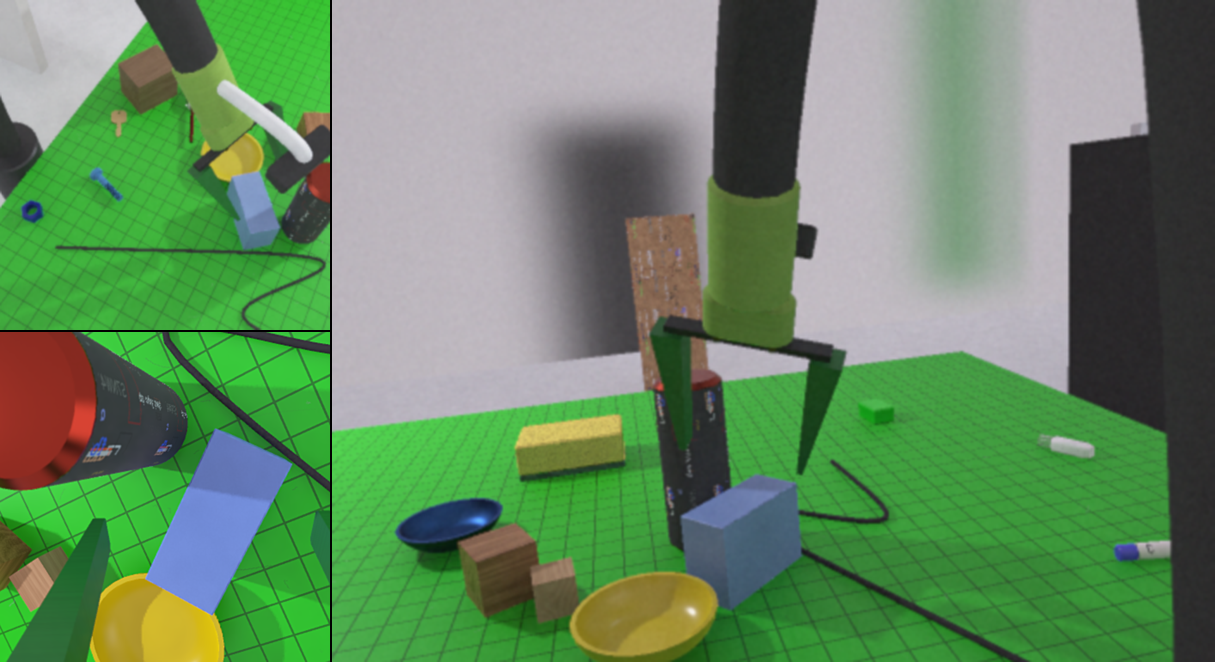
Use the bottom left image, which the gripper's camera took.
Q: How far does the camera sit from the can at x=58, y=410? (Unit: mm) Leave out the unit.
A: 98
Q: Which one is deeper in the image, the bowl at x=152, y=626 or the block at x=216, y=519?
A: bowl
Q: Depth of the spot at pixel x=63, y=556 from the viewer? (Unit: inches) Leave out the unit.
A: 10.1
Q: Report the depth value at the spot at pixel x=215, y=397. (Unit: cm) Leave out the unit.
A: 21.7
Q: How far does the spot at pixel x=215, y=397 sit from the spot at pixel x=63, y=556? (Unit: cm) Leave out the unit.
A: 14.9
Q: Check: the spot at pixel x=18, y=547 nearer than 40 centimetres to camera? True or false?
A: true
